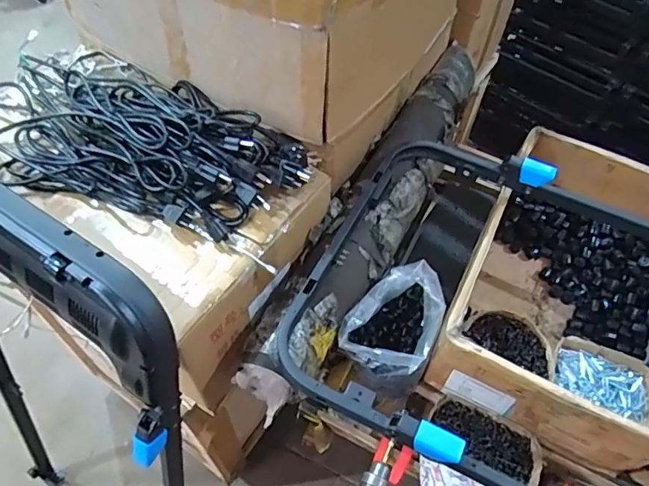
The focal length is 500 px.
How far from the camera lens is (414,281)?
0.789 m

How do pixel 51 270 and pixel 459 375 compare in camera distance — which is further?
pixel 459 375

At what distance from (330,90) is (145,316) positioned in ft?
1.298

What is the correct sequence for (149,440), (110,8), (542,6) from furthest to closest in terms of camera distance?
(542,6), (110,8), (149,440)

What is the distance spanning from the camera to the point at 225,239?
27.38 inches

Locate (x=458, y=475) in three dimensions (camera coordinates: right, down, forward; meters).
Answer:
(0.194, 0.338, 0.712)

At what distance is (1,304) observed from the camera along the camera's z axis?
4.999ft

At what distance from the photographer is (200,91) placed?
2.708 ft

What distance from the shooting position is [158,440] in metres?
0.646

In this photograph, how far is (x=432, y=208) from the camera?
1.165 m

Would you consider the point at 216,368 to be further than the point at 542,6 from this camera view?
No

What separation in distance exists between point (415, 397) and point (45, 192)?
672mm

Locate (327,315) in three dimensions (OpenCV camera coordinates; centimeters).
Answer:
(0.5, 10.7, 72.8)

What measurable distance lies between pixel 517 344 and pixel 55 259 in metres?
0.688

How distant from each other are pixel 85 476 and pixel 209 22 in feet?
4.161

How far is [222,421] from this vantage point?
3.284 feet

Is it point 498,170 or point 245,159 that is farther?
point 498,170

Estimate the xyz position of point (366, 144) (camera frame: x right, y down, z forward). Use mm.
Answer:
(78, -184, 922)

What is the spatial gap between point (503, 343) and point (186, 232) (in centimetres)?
53.9

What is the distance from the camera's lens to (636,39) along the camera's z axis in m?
1.400

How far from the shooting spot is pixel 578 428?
0.710 metres

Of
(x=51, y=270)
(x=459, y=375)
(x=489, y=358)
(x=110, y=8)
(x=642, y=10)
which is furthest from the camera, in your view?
(x=642, y=10)

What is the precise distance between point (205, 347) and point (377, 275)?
0.289 metres
